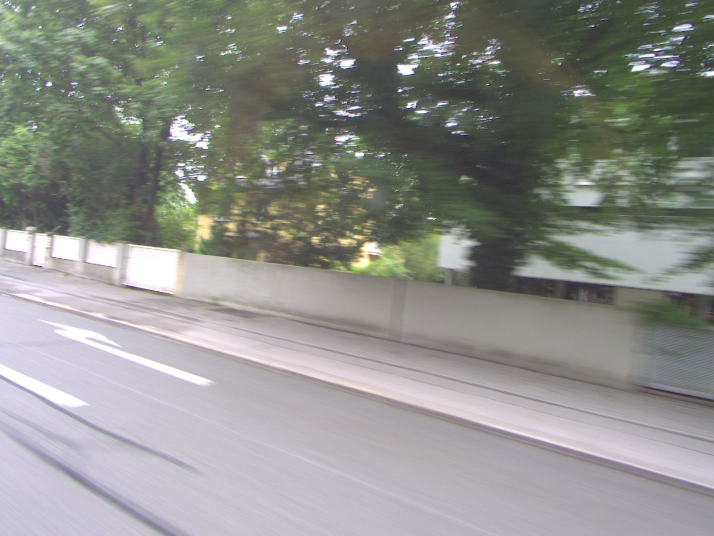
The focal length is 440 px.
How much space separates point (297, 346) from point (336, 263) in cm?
1039

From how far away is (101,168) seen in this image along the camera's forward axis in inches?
680

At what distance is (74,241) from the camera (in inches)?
705

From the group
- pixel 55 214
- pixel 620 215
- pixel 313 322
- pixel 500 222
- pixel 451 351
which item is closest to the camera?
pixel 500 222

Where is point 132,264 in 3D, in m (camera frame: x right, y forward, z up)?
(-8.20, 15.91, 0.13)

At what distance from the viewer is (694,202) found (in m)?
5.81

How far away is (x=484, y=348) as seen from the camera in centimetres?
941

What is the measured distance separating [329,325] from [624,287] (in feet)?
46.8

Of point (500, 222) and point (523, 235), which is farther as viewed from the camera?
point (523, 235)

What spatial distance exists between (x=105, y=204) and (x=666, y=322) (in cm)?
1835

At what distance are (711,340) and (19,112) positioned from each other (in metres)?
18.0

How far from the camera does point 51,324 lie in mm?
8060

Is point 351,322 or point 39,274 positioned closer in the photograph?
point 351,322

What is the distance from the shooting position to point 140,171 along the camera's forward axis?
54.6ft

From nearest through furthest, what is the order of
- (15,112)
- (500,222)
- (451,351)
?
(500,222) < (451,351) < (15,112)

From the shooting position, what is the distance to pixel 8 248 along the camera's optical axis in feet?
68.0

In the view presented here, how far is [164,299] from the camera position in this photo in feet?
44.6

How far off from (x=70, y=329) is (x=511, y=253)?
9566 mm

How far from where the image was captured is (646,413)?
21.7 ft

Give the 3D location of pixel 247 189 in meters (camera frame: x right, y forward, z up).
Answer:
(-3.77, 15.18, 2.60)

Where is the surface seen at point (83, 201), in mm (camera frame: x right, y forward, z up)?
(-11758, 18705, 2758)

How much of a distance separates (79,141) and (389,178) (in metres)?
14.9

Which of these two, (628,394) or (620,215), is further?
(620,215)
